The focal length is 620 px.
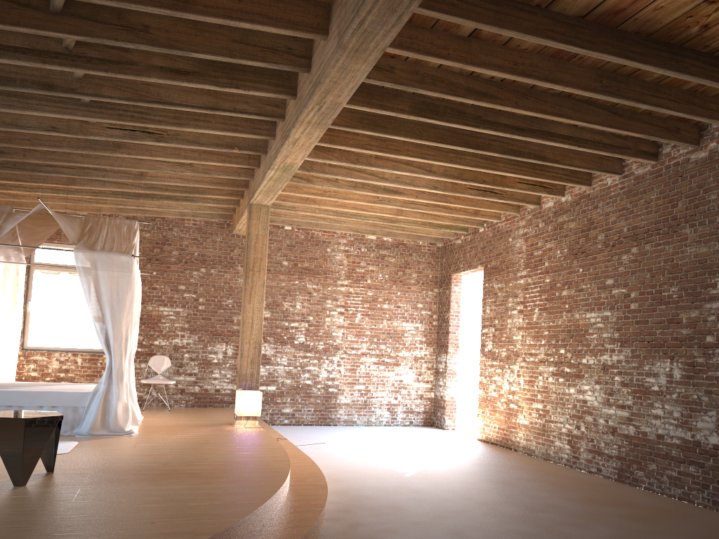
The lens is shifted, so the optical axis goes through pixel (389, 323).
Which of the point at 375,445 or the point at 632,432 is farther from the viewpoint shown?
the point at 375,445

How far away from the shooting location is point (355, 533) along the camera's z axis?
470cm

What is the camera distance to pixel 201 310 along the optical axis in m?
11.0

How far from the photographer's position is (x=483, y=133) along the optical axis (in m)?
6.95

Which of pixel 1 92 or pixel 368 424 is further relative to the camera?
pixel 368 424

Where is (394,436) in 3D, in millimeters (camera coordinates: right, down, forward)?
(75, 1941, 10621)

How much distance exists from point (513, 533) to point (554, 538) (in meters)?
0.31

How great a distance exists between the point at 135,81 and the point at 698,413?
6360mm

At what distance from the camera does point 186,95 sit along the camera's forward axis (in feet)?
19.3

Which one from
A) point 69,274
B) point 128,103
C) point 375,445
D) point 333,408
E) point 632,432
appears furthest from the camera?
point 333,408

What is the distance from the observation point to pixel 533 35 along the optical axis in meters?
4.45

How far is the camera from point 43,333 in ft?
33.5

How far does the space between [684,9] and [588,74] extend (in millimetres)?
990

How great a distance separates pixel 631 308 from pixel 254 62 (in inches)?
195

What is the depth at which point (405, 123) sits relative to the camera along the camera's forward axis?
6632mm

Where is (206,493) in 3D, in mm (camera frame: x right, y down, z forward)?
(-1324, 1232, 4468)

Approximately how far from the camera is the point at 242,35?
16.1ft

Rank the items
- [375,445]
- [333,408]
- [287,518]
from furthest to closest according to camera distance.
[333,408]
[375,445]
[287,518]

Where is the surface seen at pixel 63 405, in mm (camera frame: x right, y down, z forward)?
(-3727, 939, 7070)

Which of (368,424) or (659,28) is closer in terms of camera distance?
(659,28)

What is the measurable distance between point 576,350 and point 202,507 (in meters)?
5.62

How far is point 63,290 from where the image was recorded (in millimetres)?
10325

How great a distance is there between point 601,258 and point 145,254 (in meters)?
7.47
